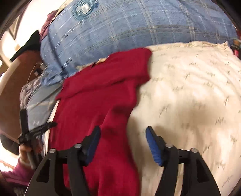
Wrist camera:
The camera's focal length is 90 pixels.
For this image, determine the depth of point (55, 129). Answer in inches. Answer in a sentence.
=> Relative to the camera, point (55, 129) sits at a depth of 10.4 inches.
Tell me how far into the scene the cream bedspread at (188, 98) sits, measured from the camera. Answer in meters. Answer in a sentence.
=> The cream bedspread at (188, 98) sits 0.137 meters from the camera.
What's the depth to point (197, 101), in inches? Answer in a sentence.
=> Along the camera's viewing axis, point (197, 101) is 4.9 inches out.
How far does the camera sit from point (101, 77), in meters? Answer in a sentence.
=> Point (101, 77) has a depth from the camera of 0.259 meters.
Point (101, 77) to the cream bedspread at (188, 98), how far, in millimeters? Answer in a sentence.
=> Point (101, 77) and the cream bedspread at (188, 98) sit about 226 millimeters from each other.
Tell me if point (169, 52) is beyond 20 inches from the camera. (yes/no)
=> no
